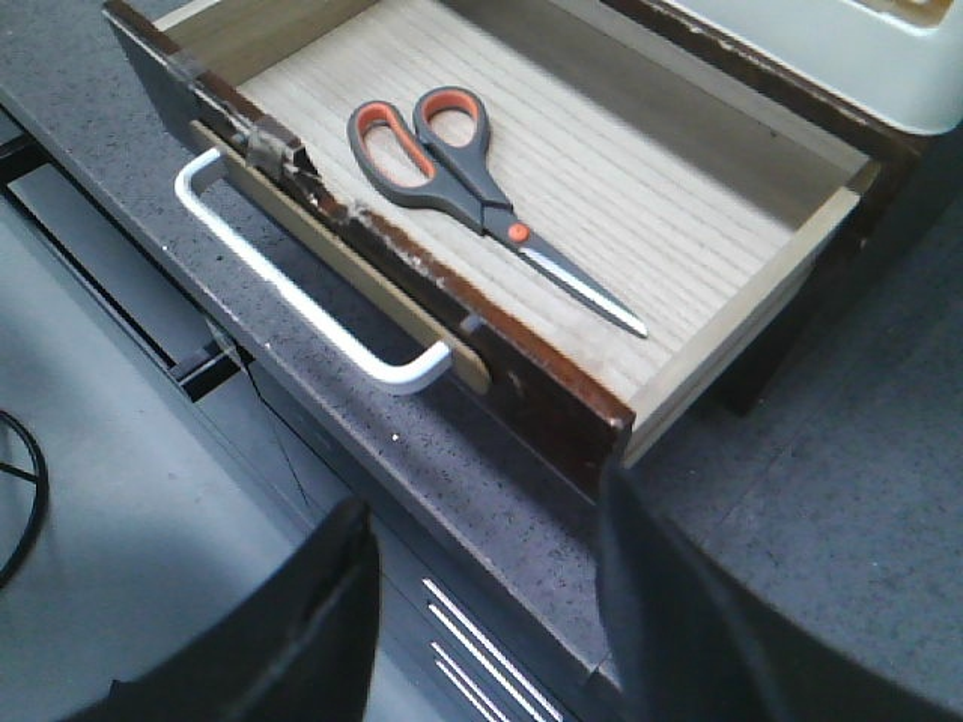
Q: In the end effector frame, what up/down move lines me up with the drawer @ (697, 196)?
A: up 0.4 in
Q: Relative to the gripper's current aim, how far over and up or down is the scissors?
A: left 0.5 in, up 0.6 in
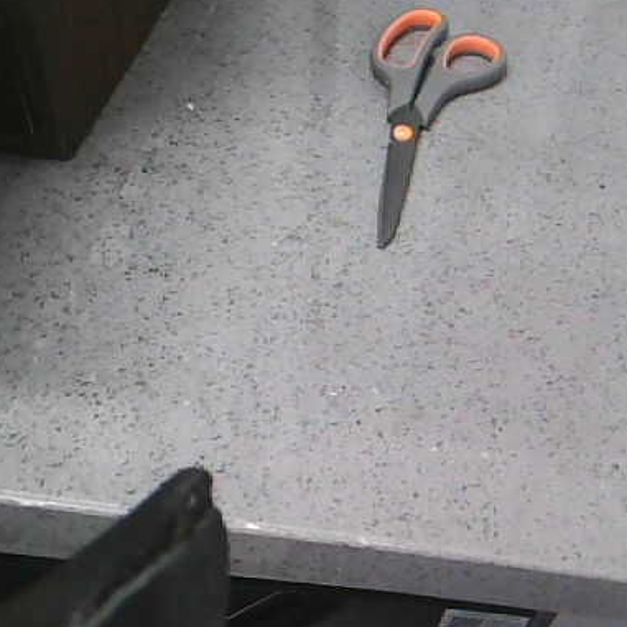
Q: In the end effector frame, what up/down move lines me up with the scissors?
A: up 1.0 in
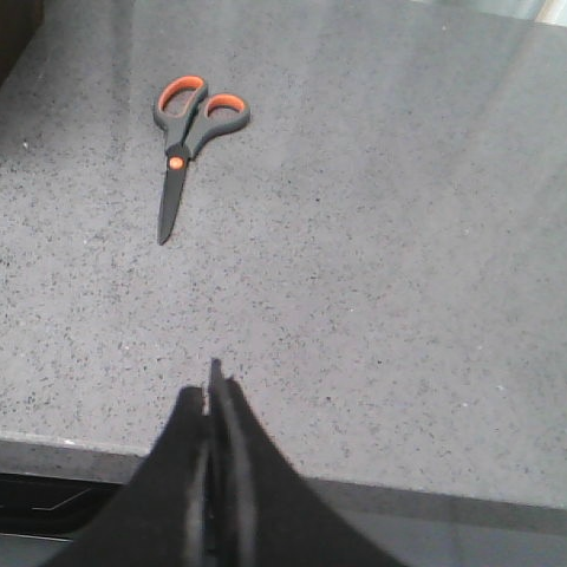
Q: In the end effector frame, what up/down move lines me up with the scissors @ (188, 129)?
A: up 0.5 in
